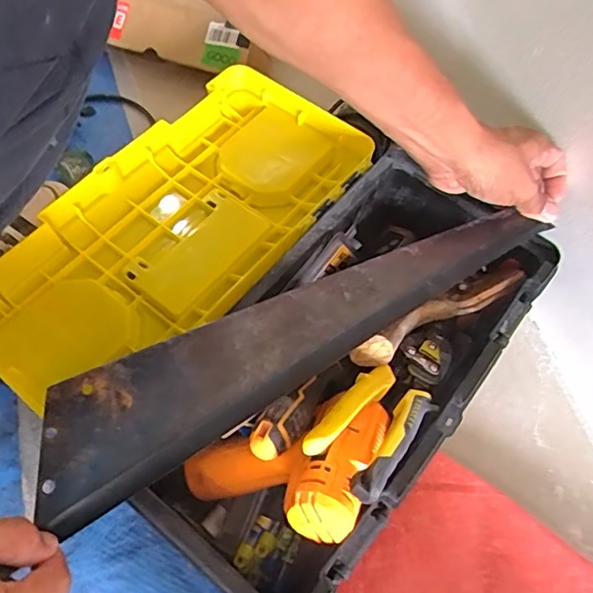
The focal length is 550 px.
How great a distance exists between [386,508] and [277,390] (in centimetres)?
11.8

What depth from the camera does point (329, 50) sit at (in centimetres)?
34.6

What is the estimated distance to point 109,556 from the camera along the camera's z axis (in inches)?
19.41

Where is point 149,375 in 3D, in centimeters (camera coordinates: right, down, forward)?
(-11.0, 5.9, 40.7)

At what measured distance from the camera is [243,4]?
33.0cm

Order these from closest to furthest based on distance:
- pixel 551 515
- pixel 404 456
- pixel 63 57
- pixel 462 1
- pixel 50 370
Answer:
pixel 63 57
pixel 404 456
pixel 50 370
pixel 551 515
pixel 462 1

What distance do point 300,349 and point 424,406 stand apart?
0.10 m

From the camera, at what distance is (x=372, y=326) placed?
0.43 meters

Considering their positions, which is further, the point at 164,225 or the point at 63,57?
the point at 164,225

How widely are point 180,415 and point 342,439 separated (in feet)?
0.40

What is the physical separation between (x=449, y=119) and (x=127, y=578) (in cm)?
47.1

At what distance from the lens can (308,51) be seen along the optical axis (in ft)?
1.16

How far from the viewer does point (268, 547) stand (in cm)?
43.9

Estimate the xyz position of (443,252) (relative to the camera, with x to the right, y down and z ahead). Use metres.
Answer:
(0.128, -0.038, 0.477)

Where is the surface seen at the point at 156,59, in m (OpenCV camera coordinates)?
(-0.188, -0.319, 0.735)

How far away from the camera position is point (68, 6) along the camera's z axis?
29.3cm

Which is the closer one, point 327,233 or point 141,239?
point 327,233

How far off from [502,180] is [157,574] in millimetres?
449

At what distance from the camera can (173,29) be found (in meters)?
0.72

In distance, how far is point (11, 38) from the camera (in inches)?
11.06

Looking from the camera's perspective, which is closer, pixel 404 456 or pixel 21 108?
pixel 21 108

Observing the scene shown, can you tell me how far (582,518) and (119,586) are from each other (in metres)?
0.44

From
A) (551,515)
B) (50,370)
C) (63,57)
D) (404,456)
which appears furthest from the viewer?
(551,515)
